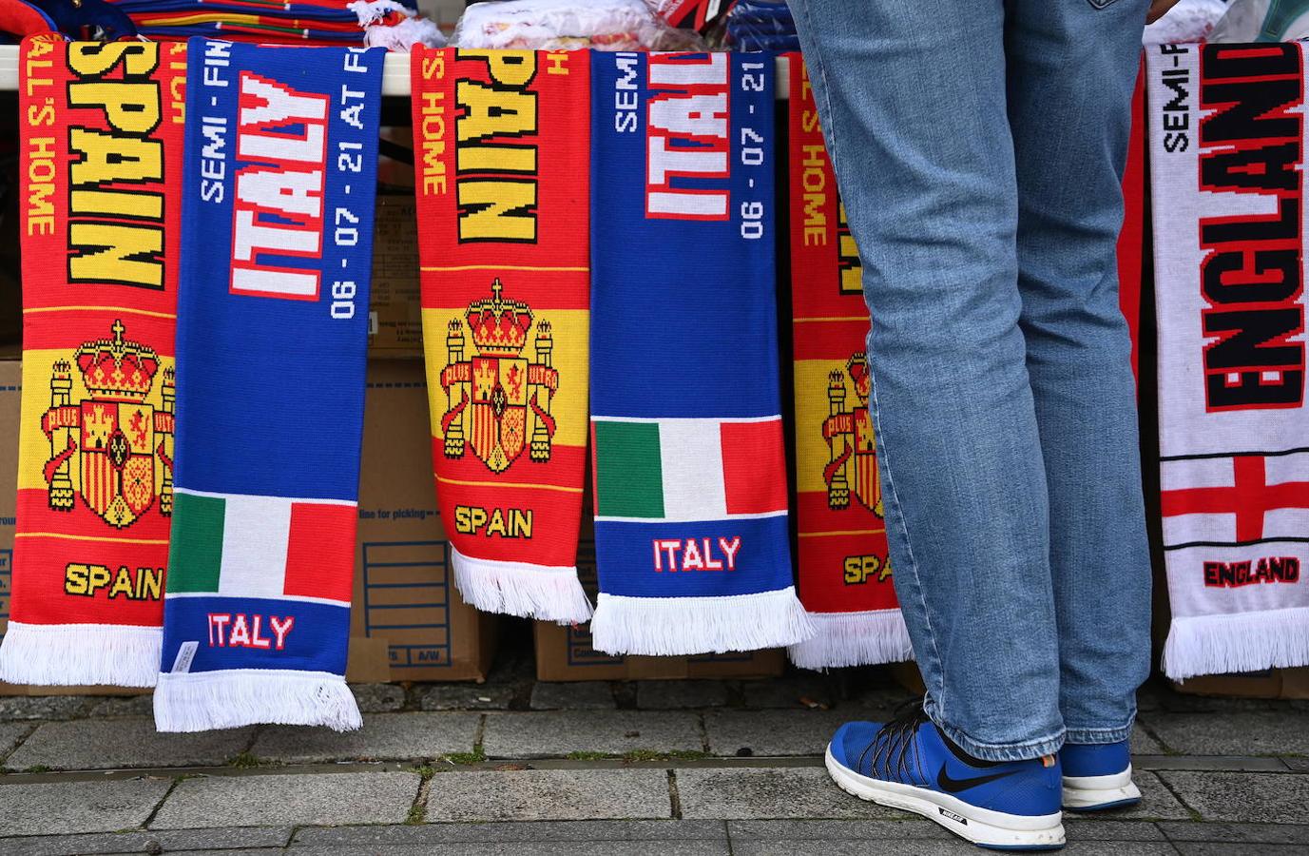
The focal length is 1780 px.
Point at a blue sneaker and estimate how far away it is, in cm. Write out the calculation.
Location: (1097, 776)
Edges: (1061, 762), (1139, 789)
Size in the image = √((1139 - 1061)² + (789 - 762)²) = 83 px
Physical size ≈ 9.0 cm
Distance = focal length · physical size / size in the image = 1780 · 9.0 / 83 = 193.0 cm
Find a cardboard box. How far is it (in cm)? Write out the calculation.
Location: (406, 549)
Edges: (385, 360), (422, 679)
Size in the image = √((422 - 385)² + (679 - 360)²) = 321 px
Physical size ≈ 42.0 cm
Distance = focal length · physical size / size in the image = 1780 · 42.0 / 321 = 232.9 cm
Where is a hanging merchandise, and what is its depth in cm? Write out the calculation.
Location: (270, 385)
Edges: (249, 720), (285, 49)
Size in the image = √((285 - 249)² + (720 - 49)²) = 672 px
Physical size ≈ 78.9 cm
Distance = focal length · physical size / size in the image = 1780 · 78.9 / 672 = 209.0 cm
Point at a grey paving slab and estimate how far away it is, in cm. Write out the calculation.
Location: (513, 831)
Edges: (298, 835), (725, 831)
Size in the image = √((725 - 298)² + (835 - 831)²) = 427 px
Physical size ≈ 45.7 cm
Distance = focal length · physical size / size in the image = 1780 · 45.7 / 427 = 190.5 cm
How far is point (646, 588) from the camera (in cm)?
213.4
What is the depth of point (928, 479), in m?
1.79
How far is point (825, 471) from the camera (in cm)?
220.0
